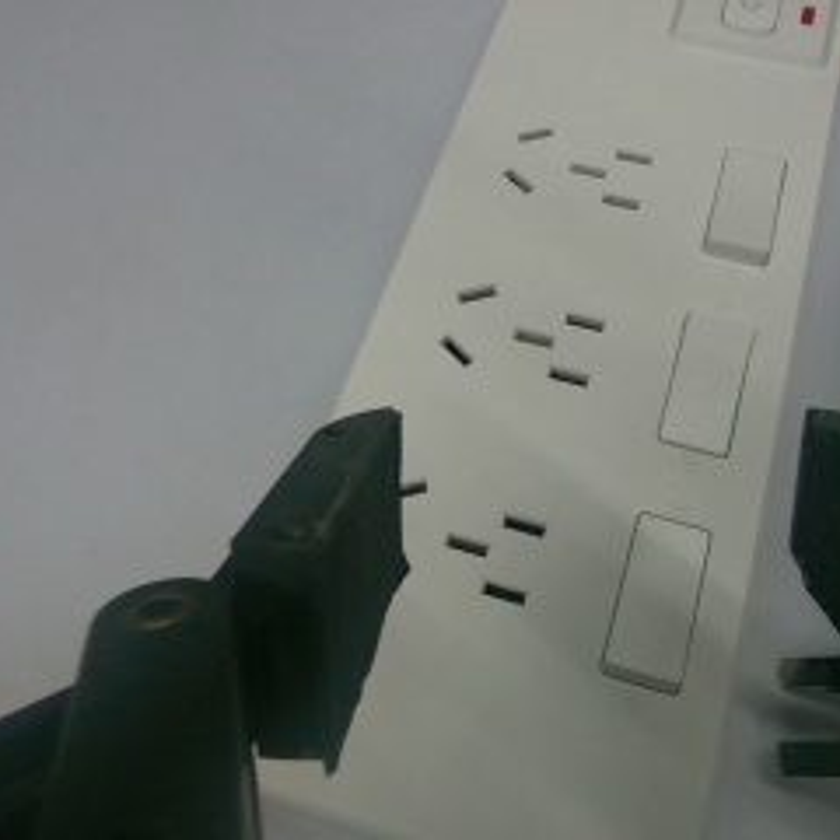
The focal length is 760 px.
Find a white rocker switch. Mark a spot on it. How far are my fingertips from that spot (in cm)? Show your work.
Where the fingertips would meet: at (590, 477), depth: about 11.2 cm
White rocker switch: at (656, 600), depth: about 13.1 cm
Forward = object depth - fingertip depth = 13.1 - 11.2 = 1.9 cm
Right of the fingertips: about 1.3 cm
Down from the fingertips: about 2.3 cm
Total distance = sqrt(forward^2 + right^2 + down^2) = sqrt(1.9^2 + 1.3^2 + 2.3^2) = 3.3 cm
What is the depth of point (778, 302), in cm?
15.5
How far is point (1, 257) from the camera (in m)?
0.193
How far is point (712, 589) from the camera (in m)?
0.131
